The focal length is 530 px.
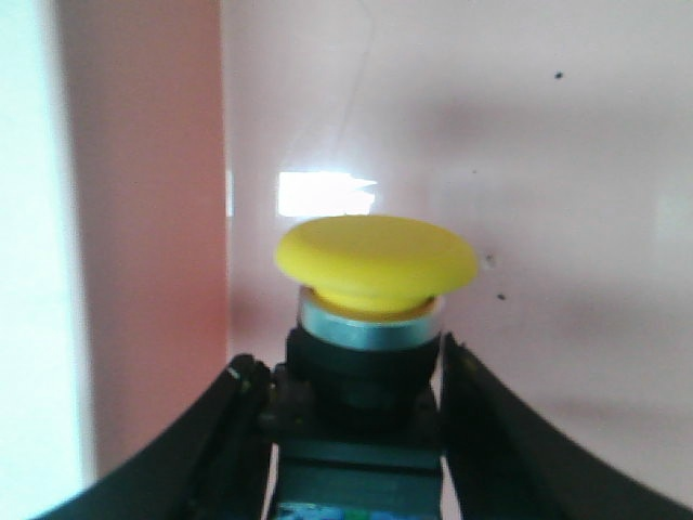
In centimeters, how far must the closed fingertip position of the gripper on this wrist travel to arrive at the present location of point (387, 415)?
2.2

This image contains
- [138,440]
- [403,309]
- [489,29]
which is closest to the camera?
[403,309]

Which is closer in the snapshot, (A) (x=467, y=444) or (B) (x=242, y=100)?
(A) (x=467, y=444)

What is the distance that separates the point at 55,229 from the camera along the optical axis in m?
0.129

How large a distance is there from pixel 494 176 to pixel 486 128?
1.8cm

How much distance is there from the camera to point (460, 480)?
0.223 ft

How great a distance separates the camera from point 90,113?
0.446 ft

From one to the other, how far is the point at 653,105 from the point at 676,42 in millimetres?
22

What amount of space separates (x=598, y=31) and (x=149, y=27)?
0.497ft

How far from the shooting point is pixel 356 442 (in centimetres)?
9.2

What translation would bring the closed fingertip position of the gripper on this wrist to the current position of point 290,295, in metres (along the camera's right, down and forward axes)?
(-0.024, -0.013, 0.096)

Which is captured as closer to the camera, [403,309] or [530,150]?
[403,309]

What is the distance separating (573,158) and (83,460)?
18.6cm

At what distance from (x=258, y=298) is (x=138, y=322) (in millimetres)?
58

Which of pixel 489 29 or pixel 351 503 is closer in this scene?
pixel 351 503

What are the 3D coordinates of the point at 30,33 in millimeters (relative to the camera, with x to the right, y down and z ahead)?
(-69, -47, 119)

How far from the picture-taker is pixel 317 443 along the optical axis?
92mm

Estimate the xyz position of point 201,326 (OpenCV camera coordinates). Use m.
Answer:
(-0.054, 0.030, 0.203)

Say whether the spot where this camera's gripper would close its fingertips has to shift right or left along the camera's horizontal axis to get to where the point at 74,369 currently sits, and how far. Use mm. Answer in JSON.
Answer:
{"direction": "left", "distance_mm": 71}

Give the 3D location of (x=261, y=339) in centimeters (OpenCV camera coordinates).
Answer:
(-3.3, 3.7, 21.6)

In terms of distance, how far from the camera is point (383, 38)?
196mm

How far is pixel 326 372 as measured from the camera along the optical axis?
0.311ft

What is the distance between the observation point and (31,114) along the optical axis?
0.403 ft

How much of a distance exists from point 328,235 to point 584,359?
0.496 feet

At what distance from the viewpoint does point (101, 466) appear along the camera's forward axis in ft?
0.486

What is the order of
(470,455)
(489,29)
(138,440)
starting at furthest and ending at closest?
(489,29) → (138,440) → (470,455)

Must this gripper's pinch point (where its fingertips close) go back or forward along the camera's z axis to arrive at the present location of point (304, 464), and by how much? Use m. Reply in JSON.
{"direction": "back", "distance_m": 0.024}
